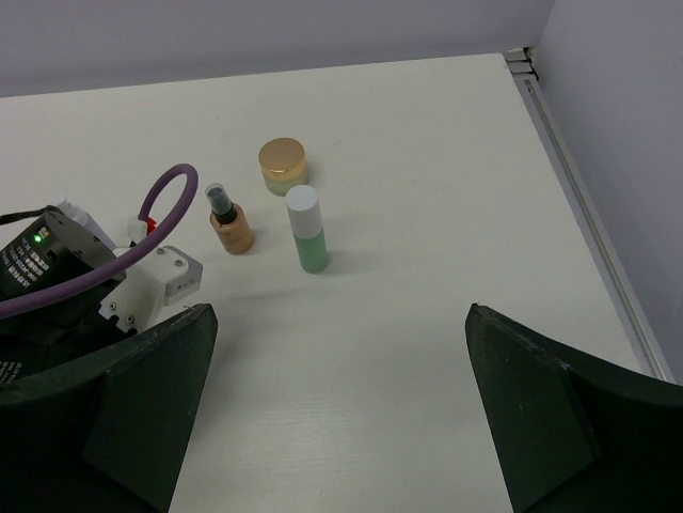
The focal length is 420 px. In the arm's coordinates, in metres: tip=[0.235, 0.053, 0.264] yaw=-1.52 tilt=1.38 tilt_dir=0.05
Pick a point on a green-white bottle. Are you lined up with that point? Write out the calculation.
Green-white bottle: pixel (302, 197)
Going straight down, the gripper lands at: (353, 425)
Gap right in the picture ~ -0.040 m
Gap up in the picture ~ 0.174 m
Picture right, in the arm's axes = (cos(yaw), sin(yaw)) = (cos(-1.52), sin(-1.52)) = (0.051, -0.999)
Picture up, in the arm's axes = (-sin(yaw), cos(yaw)) = (0.999, 0.051)
Move = gap right * picture right + gap up * picture up = -0.040 * (0.051, -0.999) + 0.174 * (0.999, 0.051) = (0.172, 0.049) m
New position = tip + move = (0.235, 0.053) + (0.172, 0.049) = (0.407, 0.102) m
Distance to move = sqrt(0.172**2 + 0.049**2) = 0.179 m
Lined up (within 0.02 m)? 0.179 >= 0.02, so no
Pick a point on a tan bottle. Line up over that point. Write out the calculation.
Tan bottle: pixel (228, 221)
Going straight down, the gripper lands at: (353, 425)
Gap right in the picture ~ -0.125 m
Gap up in the picture ~ 0.192 m
Picture right, in the arm's axes = (cos(yaw), sin(yaw)) = (cos(-1.52), sin(-1.52)) = (0.051, -0.999)
Picture up, in the arm's axes = (-sin(yaw), cos(yaw)) = (0.999, 0.051)
Move = gap right * picture right + gap up * picture up = -0.125 * (0.051, -0.999) + 0.192 * (0.999, 0.051) = (0.185, 0.135) m
New position = tip + move = (0.235, 0.053) + (0.185, 0.135) = (0.420, 0.188) m
Distance to move = sqrt(0.185**2 + 0.135**2) = 0.229 m
Lined up already (within 0.02 m)? 0.229 >= 0.02, so no
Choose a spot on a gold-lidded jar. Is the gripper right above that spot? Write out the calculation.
Gold-lidded jar: pixel (281, 155)
Going straight down, the gripper lands at: (353, 425)
Gap right in the picture ~ -0.079 m
Gap up in the picture ~ 0.291 m
Picture right, in the arm's axes = (cos(yaw), sin(yaw)) = (cos(-1.52), sin(-1.52)) = (0.051, -0.999)
Picture up, in the arm's axes = (-sin(yaw), cos(yaw)) = (0.999, 0.051)
Move = gap right * picture right + gap up * picture up = -0.079 * (0.051, -0.999) + 0.291 * (0.999, 0.051) = (0.287, 0.094) m
New position = tip + move = (0.235, 0.053) + (0.287, 0.094) = (0.522, 0.147) m
Distance to move = sqrt(0.287**2 + 0.094**2) = 0.302 m
Lined up (within 0.02 m)? 0.302 >= 0.02, so no
